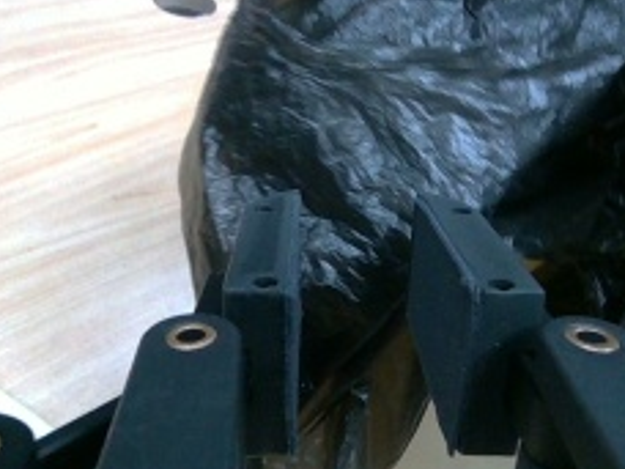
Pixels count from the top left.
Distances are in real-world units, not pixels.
Euclidean pixel x=264, y=344–pixel x=513, y=204 ... 8.4 centimetres.
pixel x=171, y=226–pixel x=505, y=270 distance ... 23.9 centimetres.
viewer distance to pixel x=319, y=80 ... 14.6 centimetres.
shallower of pixel x=176, y=311 and pixel x=513, y=204 ... Pixel x=513, y=204.
